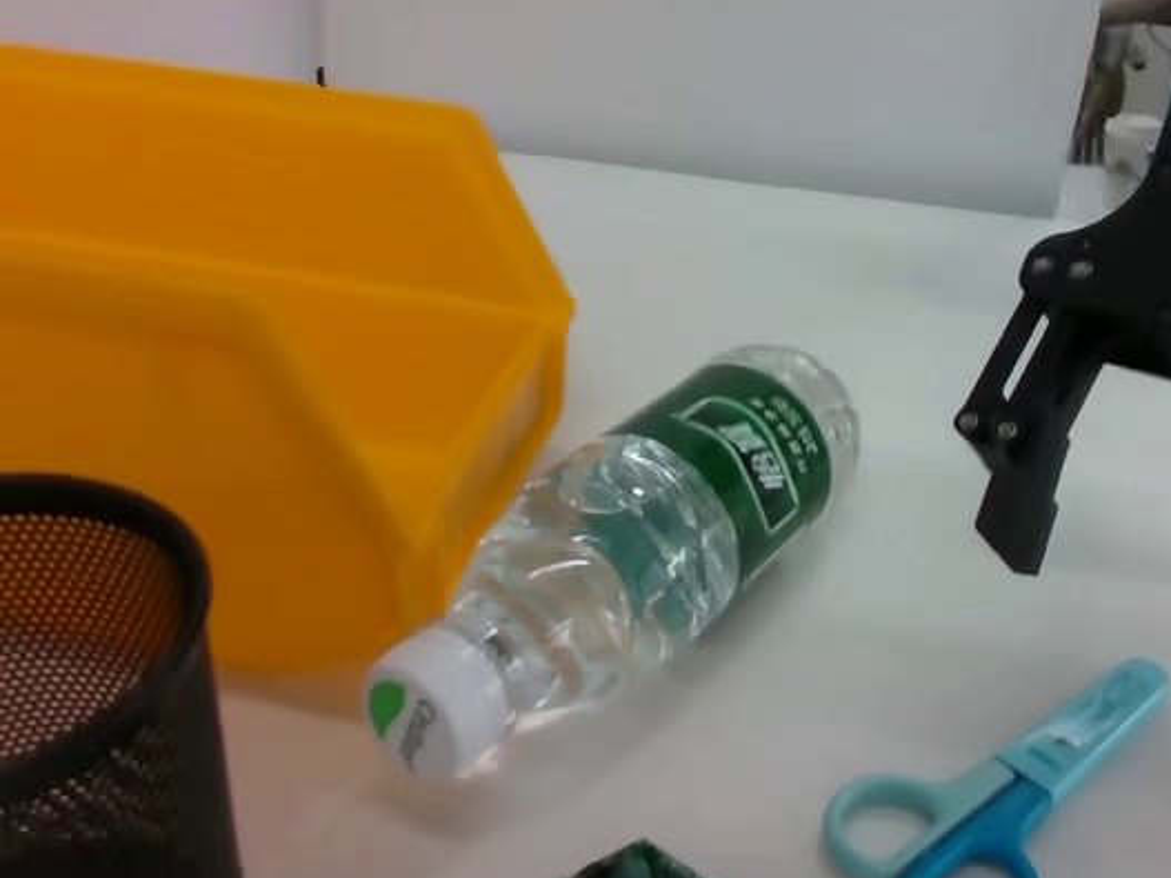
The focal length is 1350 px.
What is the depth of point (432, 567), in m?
0.332
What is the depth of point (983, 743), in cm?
36.0
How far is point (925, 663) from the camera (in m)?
0.386
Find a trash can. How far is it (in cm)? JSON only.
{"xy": [247, 407], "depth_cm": 30.8}
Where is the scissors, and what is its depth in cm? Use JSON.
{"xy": [976, 827], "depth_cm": 32.4}
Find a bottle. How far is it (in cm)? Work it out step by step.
Location: (645, 541)
Edge pixels: (531, 481), (691, 642)
Apparent size = √((691 − 531)² + (642 − 481)²) = 227 px
Real size ≈ 6.1 cm
Distance from the camera = focal length × real size ÷ apparent size = 1350 × 6.1 ÷ 227 = 36.3 cm
